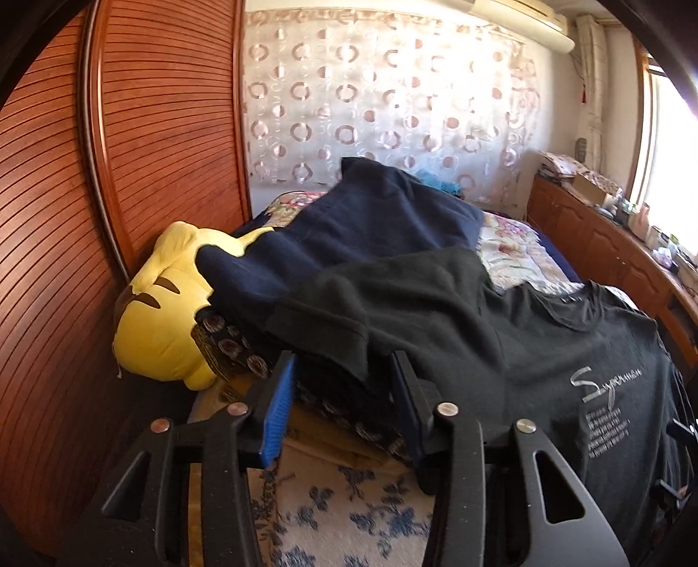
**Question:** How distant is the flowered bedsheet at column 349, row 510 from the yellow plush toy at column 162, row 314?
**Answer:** 420 millimeters

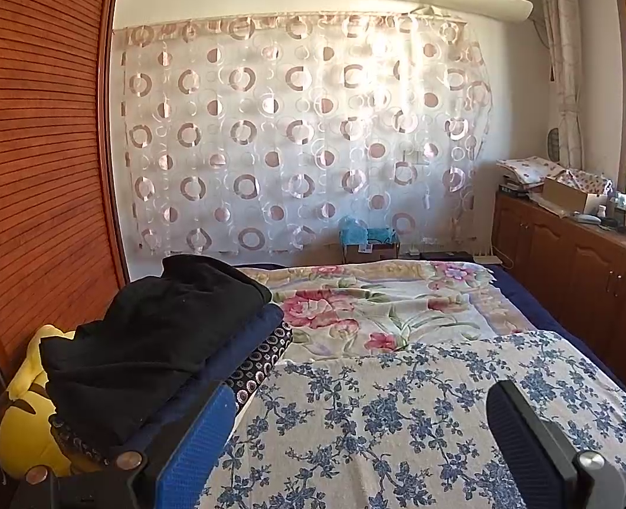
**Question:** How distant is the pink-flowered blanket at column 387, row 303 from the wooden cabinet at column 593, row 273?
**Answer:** 1058 millimeters

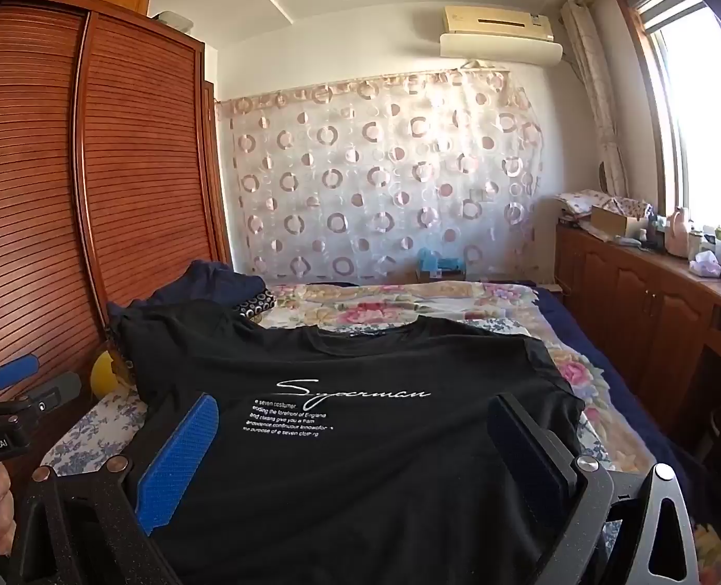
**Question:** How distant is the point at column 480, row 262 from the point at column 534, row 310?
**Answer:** 980 millimeters

